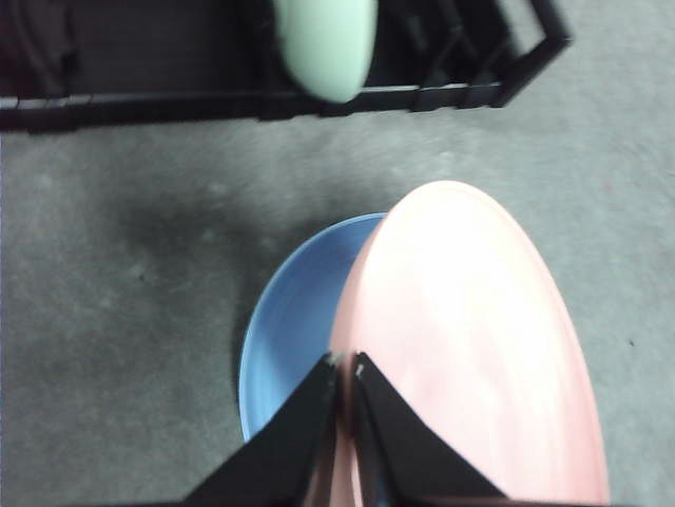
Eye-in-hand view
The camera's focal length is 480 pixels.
Between the spot at pixel (438, 396) and the blue plate at (290, 338), the one that lies farther from the camera is the blue plate at (290, 338).
The camera sees the spot at pixel (391, 79) at a depth of 35.7 centimeters.
Looking through the camera, the pink plate at (464, 338) is about 18.8 centimeters away.
